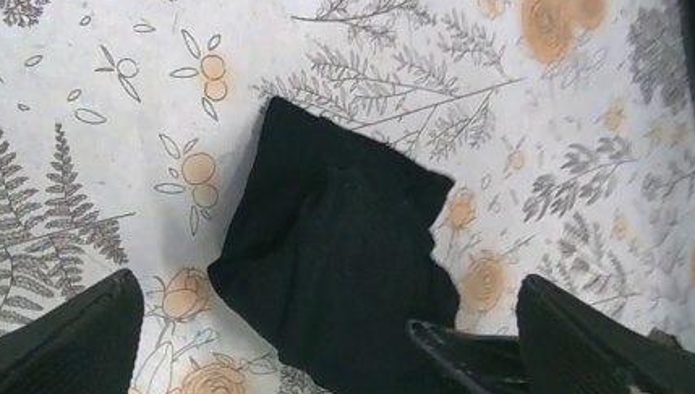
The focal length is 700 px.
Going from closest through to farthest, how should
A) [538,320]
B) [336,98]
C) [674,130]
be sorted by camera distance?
[538,320], [336,98], [674,130]

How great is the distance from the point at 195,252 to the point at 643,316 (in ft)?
0.976

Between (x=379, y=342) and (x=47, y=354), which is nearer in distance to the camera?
(x=47, y=354)

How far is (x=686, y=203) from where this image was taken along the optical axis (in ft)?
1.482

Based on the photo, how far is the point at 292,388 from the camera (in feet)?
0.884

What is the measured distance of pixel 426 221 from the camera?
297 mm

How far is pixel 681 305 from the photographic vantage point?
45.0 cm

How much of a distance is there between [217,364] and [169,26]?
4.72 inches

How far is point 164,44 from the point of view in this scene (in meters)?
0.238

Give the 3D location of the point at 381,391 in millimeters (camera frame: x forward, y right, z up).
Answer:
(241, 12, -67)

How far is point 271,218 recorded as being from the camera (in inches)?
9.87

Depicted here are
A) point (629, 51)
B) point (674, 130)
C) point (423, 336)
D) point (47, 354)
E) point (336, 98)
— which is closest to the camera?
point (47, 354)

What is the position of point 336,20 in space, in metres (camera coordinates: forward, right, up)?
(0.282, -0.005, 0.071)

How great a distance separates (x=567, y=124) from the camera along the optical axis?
0.375 metres

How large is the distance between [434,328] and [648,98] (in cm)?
24.6

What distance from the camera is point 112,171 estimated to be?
0.227 meters

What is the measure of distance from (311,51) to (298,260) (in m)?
0.090

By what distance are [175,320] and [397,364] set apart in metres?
0.079

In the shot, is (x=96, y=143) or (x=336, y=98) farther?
(x=336, y=98)

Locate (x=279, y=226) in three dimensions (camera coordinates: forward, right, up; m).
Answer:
(0.250, -0.024, -0.010)

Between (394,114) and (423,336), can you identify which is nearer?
(423,336)

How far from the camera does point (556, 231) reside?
0.370 metres

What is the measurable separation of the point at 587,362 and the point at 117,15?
7.28 inches
